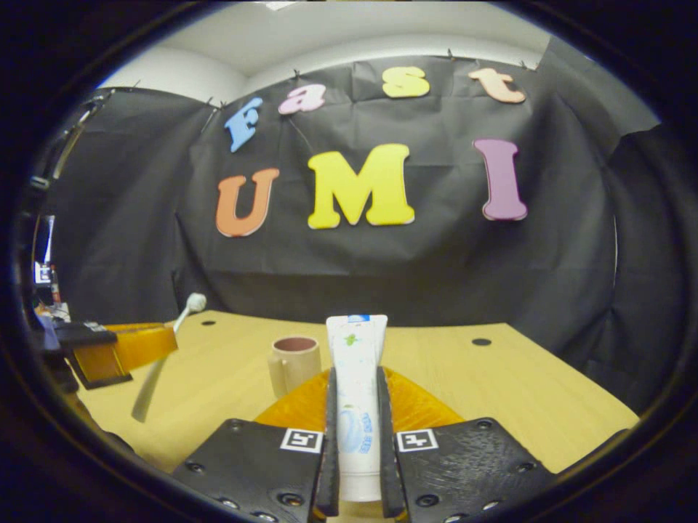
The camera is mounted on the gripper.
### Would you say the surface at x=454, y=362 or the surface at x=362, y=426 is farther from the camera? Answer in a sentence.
The surface at x=454, y=362 is more distant.

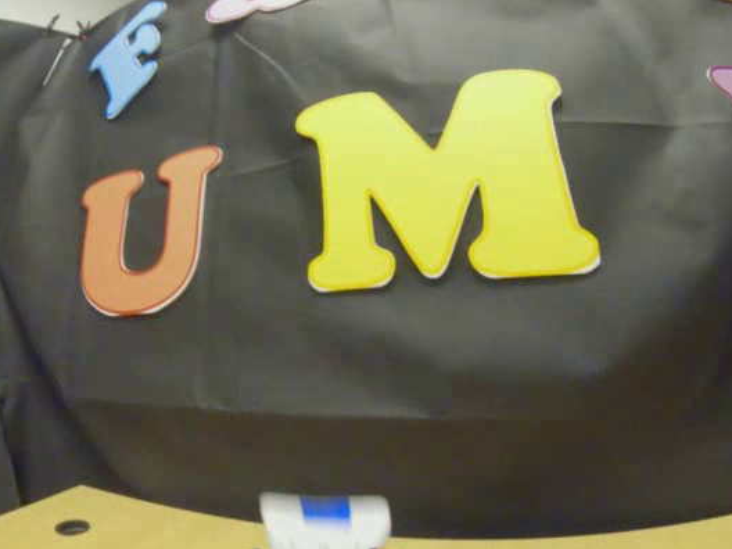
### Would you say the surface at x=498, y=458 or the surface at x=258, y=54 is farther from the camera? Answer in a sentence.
The surface at x=258, y=54 is more distant.

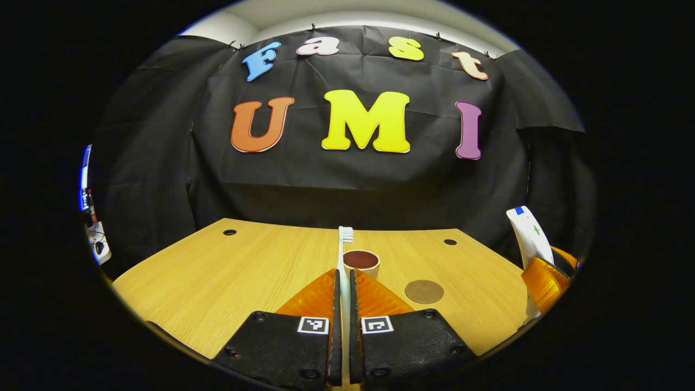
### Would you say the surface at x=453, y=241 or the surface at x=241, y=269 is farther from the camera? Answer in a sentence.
The surface at x=453, y=241 is more distant.

